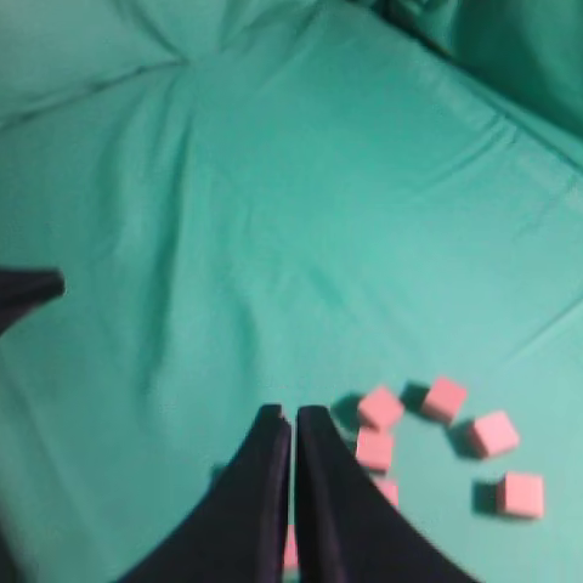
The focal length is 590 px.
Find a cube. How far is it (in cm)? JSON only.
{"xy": [446, 395], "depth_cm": 53.9}
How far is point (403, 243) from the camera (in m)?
0.674
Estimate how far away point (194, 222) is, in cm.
70.0
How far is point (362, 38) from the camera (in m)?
0.900
